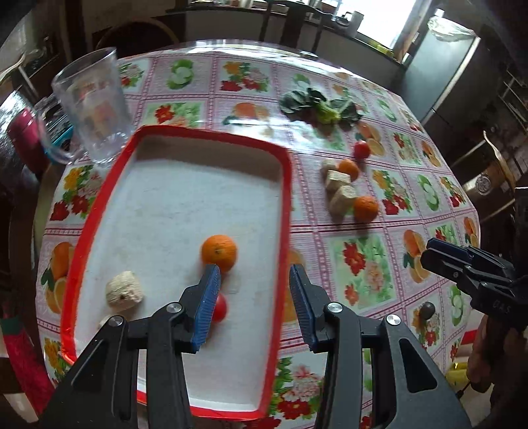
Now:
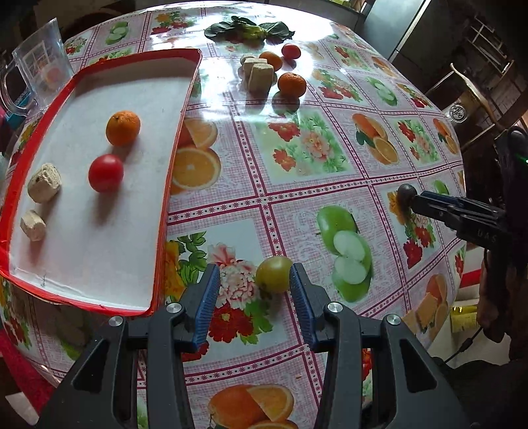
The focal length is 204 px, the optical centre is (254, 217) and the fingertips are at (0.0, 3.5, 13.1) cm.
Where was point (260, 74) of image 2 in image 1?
[346, 202]
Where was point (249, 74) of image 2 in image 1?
[332, 191]
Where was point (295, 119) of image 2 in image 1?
[363, 250]
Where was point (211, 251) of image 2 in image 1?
[294, 369]
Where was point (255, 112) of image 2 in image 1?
[335, 242]
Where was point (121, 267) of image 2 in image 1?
[225, 381]
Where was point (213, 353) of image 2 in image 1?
[282, 425]
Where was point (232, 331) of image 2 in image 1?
[298, 413]
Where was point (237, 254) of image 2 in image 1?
[311, 370]
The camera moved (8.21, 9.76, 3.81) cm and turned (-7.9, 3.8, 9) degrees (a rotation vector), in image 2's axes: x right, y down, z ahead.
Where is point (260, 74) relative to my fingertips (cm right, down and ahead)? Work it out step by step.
Same point in image 1: (346, 202)
Lens distortion: too large to triangulate
Depth by eye ~ 19.1 cm
Right of the camera ~ 0.7 cm
Down from the camera ~ -16.4 cm
Offset = (right, down, depth) - fingertips = (0.7, -16.4, 19.1) - (0.0, 3.5, 13.1) = (0.7, -19.9, 6.0) cm
If I closed now, would that point be between the fingertips? no
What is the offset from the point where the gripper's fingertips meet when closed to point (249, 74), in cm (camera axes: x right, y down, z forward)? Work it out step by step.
Same point in image 1: (332, 191)
Lens distortion: too large to triangulate
Depth by eye ~ 21.4 cm
Right of the camera ~ -0.7 cm
Down from the camera ~ -18.3 cm
Offset = (right, down, depth) - fingertips = (-0.7, -18.3, 21.4) - (0.0, 3.5, 13.1) = (-0.7, -21.8, 8.3) cm
If I closed now, would that point be between the fingertips? no
